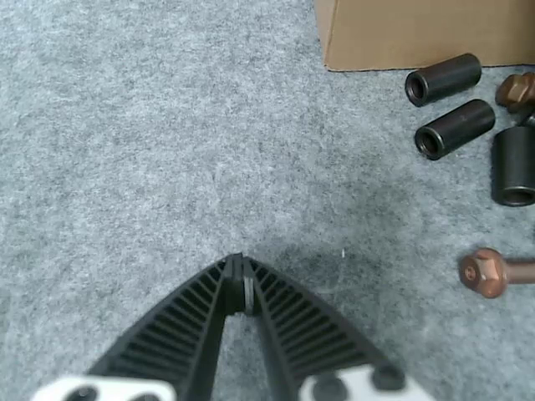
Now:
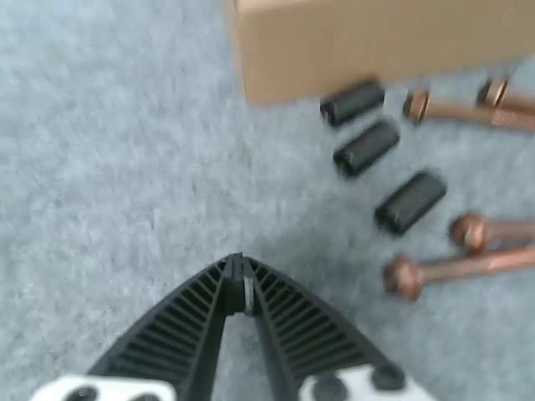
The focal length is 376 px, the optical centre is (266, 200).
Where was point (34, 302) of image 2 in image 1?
[86, 239]
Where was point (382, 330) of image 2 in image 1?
[449, 324]
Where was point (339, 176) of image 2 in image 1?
[419, 155]
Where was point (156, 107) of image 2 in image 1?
[227, 57]
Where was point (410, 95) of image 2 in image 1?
[509, 78]
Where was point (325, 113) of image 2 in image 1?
[410, 86]
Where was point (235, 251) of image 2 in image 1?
[298, 218]
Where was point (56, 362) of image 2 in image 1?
[103, 303]
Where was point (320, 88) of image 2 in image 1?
[407, 58]
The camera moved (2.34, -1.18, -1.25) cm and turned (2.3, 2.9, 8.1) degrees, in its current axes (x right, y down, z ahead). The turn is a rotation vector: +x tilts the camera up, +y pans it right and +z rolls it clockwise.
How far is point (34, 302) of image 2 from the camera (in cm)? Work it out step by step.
In image 1: (86, 239)
Lens distortion: small
Corrected for the turn = (86, 239) rotated by (-2.3, -2.9, -8.1) degrees = (70, 283)
Parallax in x = 70 - 34 = 36 px
Pixels from centre = 70 - 266 = -196 px
Depth = (focal length * move right - pixels from centre * move ahead) / parallax = (376 * 2.34 - (-196) * (-1.25)) / 36 = (879.84 - 245) / 36 = 634.84 / 36 = 17.6 cm
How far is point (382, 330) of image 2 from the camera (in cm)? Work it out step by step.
In image 1: (449, 324)
Lens distortion: small
Corrected for the turn = (449, 324) rotated by (-2.3, -2.9, -8.1) degrees = (445, 312)
Parallax in x = 445 - 382 = 63 px
Pixels from centre = 445 - 266 = 179 px
Depth = (focal length * move right - pixels from centre * move ahead) / parallax = (376 * 2.34 - 179 * (-1.25)) / 63 = (879.84 - (-223.75)) / 63 = 1103.59 / 63 = 17.5 cm
